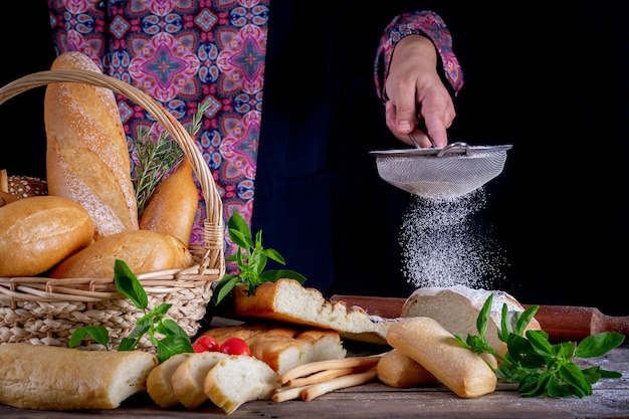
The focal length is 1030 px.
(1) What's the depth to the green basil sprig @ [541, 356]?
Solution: Roughly 104 cm.
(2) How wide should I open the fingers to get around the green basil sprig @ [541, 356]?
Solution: Roughly 9 cm.
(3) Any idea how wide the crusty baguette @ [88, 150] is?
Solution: Roughly 10 cm.
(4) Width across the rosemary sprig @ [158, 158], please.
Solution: Roughly 6 cm.
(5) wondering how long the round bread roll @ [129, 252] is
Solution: Roughly 15 cm.
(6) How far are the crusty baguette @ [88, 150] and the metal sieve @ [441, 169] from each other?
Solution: Roughly 47 cm.
